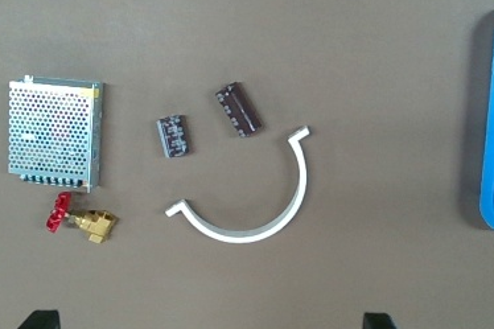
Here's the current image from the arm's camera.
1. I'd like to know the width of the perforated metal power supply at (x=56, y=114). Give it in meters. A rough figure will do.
Something like 0.10 meters.
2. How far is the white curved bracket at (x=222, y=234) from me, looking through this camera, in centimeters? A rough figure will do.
Somewhere near 63 centimeters.
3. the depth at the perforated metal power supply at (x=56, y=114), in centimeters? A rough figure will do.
It's roughly 59 centimeters from the lens.
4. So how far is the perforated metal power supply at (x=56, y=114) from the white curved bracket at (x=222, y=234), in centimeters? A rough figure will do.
approx 24 centimeters
